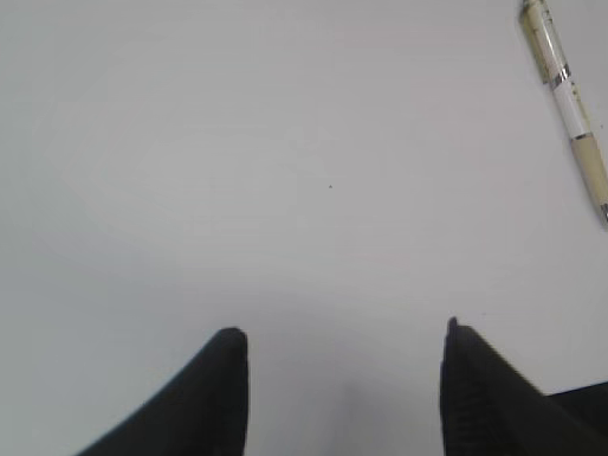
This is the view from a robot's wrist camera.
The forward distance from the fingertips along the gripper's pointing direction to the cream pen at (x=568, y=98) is 223 millimetres.
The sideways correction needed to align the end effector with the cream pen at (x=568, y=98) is 124 millimetres to the right.
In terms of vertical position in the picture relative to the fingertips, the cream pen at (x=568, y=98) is further up.
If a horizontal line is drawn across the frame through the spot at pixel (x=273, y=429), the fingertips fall above it.
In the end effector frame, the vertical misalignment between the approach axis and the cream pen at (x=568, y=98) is 17 millimetres up.
